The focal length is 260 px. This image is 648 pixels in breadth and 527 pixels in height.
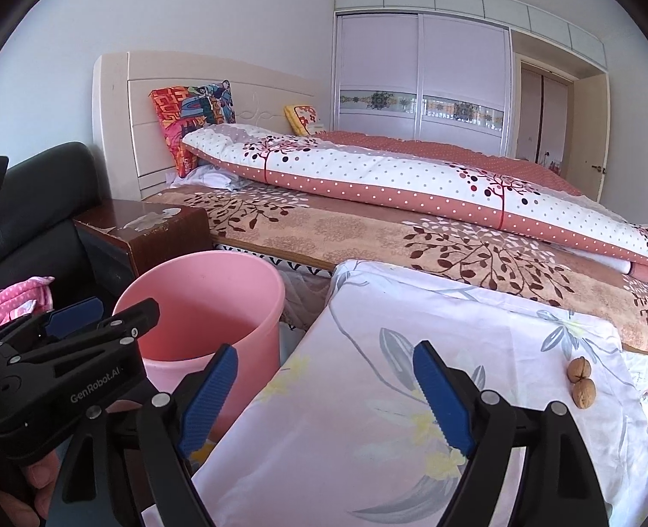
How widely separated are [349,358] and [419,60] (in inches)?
106.18

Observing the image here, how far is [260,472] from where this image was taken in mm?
143

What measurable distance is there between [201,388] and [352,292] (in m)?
0.28

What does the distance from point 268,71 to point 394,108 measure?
1.39 metres

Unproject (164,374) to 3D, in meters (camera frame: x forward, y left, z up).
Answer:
(0.193, 0.145, -0.099)

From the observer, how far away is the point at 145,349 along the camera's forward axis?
0.29 m

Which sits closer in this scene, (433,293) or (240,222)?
(433,293)

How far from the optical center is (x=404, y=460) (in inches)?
6.15

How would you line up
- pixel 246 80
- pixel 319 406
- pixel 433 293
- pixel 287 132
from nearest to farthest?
pixel 319 406, pixel 433 293, pixel 246 80, pixel 287 132

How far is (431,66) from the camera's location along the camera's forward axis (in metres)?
1.81

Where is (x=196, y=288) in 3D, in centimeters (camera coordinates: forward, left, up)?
(38.1, 20.1, -3.7)

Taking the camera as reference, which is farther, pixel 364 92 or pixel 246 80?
pixel 364 92

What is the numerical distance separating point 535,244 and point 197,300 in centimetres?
71.3

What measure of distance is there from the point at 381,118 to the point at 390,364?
259.2 cm

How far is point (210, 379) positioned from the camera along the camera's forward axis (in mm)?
84

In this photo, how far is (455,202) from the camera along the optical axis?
53.2 cm

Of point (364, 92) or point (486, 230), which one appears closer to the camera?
point (486, 230)

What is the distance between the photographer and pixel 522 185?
50.1 cm

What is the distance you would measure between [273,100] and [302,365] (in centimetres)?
162.5

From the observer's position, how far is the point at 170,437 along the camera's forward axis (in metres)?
0.05

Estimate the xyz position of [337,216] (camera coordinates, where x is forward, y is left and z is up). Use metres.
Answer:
(0.551, -0.027, 0.099)

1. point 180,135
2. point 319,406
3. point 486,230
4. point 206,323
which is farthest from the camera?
point 180,135

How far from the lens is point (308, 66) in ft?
5.75
